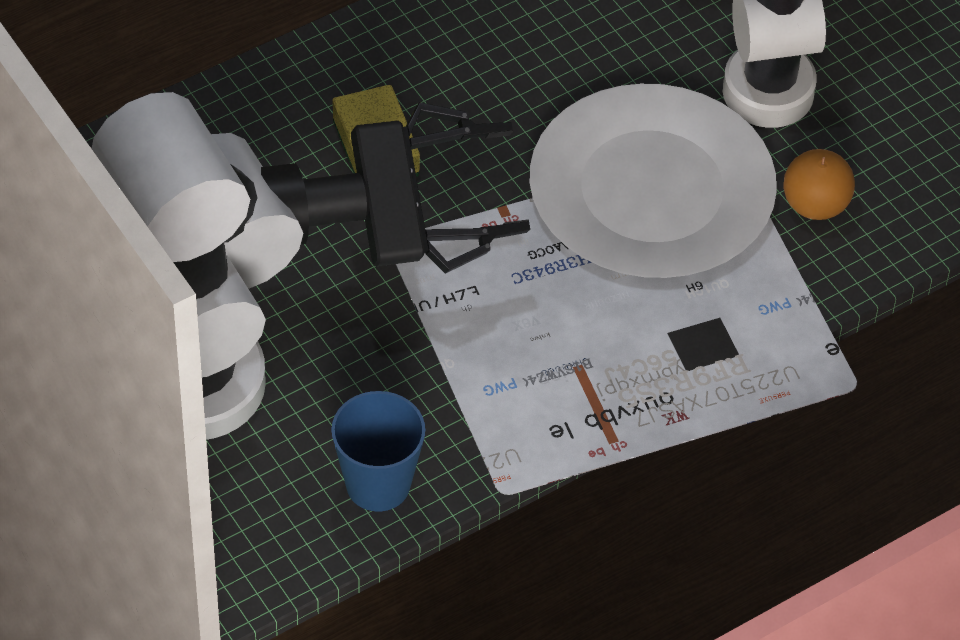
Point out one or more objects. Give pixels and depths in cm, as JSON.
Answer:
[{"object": "plate", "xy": [653, 180], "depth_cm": 341.5}]

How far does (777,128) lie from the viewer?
3468mm

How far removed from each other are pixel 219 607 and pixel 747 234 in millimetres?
673

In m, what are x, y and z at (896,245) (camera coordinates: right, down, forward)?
(0.422, -0.076, 3.382)

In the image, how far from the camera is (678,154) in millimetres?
3436

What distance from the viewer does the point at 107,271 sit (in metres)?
2.742

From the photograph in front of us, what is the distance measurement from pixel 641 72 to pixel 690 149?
11.8 cm

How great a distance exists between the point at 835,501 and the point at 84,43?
1211 mm

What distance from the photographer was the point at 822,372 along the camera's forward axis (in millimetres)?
3284

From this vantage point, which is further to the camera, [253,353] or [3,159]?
[253,353]

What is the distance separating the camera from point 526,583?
13.224ft

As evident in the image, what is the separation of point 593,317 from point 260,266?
350 millimetres

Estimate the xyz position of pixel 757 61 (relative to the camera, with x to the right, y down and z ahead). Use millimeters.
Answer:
(285, -265, 3420)

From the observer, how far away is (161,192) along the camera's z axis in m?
2.920

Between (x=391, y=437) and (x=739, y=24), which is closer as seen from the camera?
(x=391, y=437)

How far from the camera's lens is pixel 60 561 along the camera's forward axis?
134.60 inches

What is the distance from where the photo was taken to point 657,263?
334.2 cm

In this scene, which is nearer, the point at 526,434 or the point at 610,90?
the point at 526,434
